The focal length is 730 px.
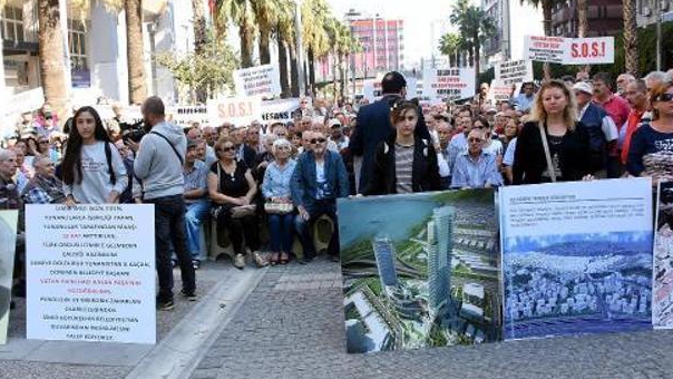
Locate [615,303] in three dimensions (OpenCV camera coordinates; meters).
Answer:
(2.06, 0.84, 5.46)

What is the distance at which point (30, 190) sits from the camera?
7677 mm

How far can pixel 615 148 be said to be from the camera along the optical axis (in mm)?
7196

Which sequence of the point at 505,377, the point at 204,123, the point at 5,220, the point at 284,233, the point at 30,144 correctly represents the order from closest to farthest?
the point at 505,377 → the point at 5,220 → the point at 284,233 → the point at 30,144 → the point at 204,123

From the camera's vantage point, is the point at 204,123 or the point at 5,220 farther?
the point at 204,123

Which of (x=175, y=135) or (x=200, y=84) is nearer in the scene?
(x=175, y=135)

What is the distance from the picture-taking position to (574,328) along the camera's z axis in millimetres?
5496

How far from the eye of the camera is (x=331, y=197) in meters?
9.22

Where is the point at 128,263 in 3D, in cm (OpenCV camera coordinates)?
(-163, 58, 574)

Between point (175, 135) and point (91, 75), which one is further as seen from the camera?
point (91, 75)

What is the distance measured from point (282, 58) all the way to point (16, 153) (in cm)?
4304

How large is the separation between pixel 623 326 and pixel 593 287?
0.39m

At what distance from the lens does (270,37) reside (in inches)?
1753

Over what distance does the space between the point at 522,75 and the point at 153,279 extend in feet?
43.0

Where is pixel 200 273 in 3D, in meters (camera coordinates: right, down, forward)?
(-1.64, 1.01, 8.79)

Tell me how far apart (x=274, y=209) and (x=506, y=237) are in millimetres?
4262

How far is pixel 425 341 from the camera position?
5481 millimetres

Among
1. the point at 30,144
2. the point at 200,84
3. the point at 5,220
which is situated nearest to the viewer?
the point at 5,220

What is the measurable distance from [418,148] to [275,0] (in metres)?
36.2

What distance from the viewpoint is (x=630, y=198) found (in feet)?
17.5

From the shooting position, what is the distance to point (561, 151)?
5702 mm

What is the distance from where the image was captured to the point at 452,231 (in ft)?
17.7

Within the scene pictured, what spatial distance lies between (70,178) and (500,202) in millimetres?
3849
